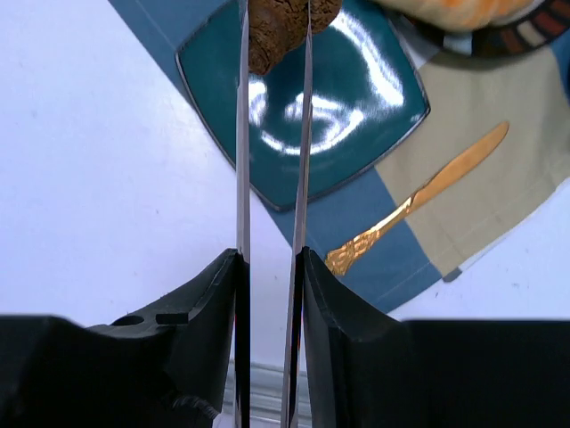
what depth is the gold knife at (419,201) at
=> Around 341 mm.
does the teal square plate at (355,116) sit further than 550 mm away from the lens
(Y/N)
=> N.
Looking at this photo, is the spot at pixel (280,78) or the bread at (277,27) farther from where the picture was taken?
=> The spot at pixel (280,78).
I want to know how far the spot at pixel (12,94) is from the camera.
=> Around 321 mm.
Give me the depth of the spot at pixel (324,318).
=> Around 77 mm.
is the spot at pixel (536,268) closer than 200 mm to the camera
(Y/N)
=> N.
